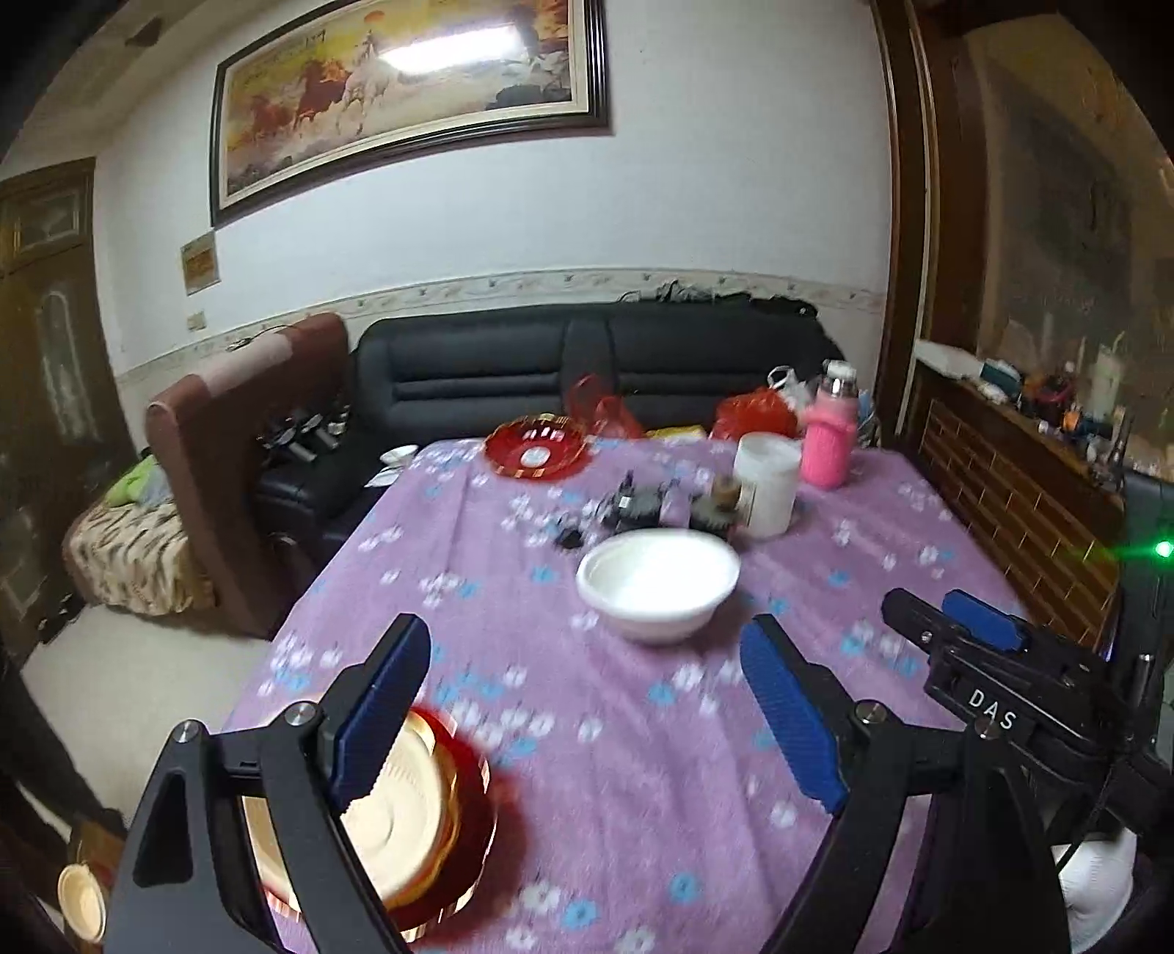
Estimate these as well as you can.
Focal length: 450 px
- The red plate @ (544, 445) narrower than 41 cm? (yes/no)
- Yes.
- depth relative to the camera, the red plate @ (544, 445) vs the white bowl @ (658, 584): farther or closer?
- Farther.
